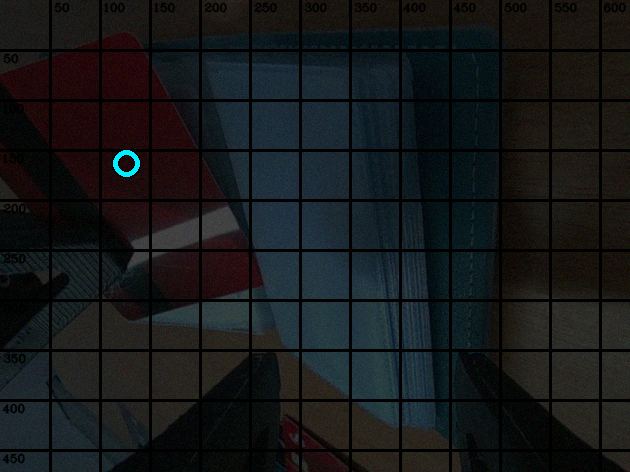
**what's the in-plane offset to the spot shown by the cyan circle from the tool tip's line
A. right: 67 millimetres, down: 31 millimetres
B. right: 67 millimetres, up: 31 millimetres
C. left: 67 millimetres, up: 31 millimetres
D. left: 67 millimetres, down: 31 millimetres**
C

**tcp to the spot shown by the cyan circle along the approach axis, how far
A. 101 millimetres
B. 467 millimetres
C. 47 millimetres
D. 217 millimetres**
C

